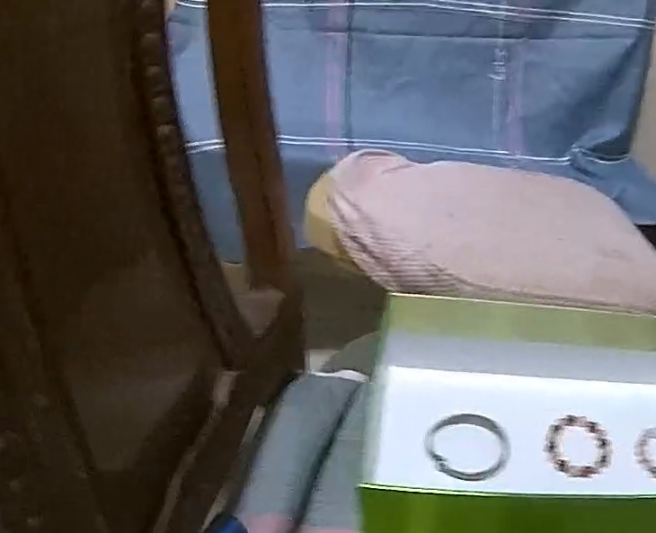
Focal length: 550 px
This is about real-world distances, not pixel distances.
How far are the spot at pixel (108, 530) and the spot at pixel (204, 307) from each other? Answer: 13 cm
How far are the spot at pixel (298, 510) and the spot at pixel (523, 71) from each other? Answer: 94 cm
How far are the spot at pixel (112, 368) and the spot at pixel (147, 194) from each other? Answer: 8 cm
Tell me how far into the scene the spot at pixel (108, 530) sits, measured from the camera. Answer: 18 cm
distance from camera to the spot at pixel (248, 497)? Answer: 30 cm
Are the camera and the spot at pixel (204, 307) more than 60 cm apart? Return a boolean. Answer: false
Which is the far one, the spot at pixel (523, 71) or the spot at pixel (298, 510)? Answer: the spot at pixel (523, 71)
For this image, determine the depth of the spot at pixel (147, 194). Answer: 23 cm
